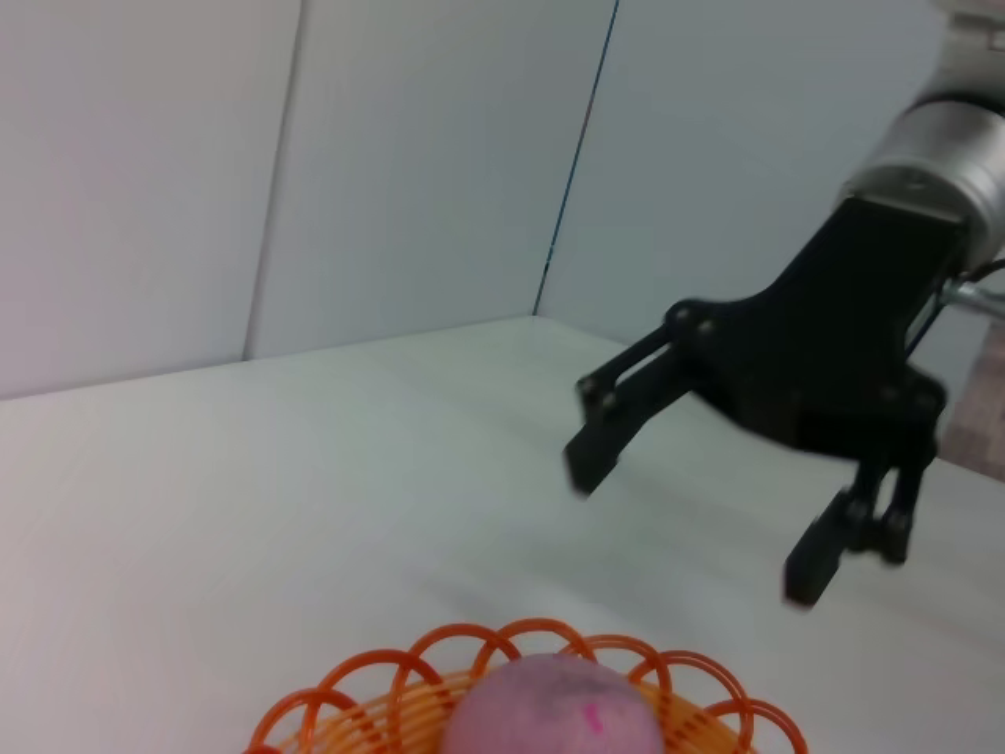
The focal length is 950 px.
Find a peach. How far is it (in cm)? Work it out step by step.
Location: (548, 710)
Opposite edges: (459, 703), (649, 703)
Apparent span = 649 - 459 = 190 px
Physical span: about 5.3 cm
Distance from the camera = focal length * physical span / apparent span = 950 * 5.3 / 190 = 26.5 cm
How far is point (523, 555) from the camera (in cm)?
43.9
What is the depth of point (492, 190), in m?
0.745
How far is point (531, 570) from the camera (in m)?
0.427
